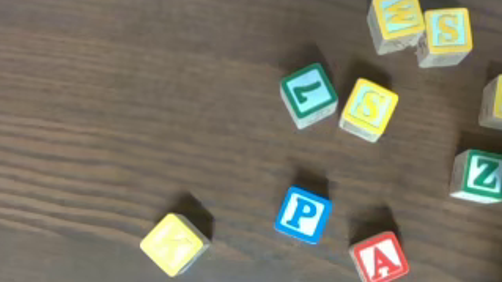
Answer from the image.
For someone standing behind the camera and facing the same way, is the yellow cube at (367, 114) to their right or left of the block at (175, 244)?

right

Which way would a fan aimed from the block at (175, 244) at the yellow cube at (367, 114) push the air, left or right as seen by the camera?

right

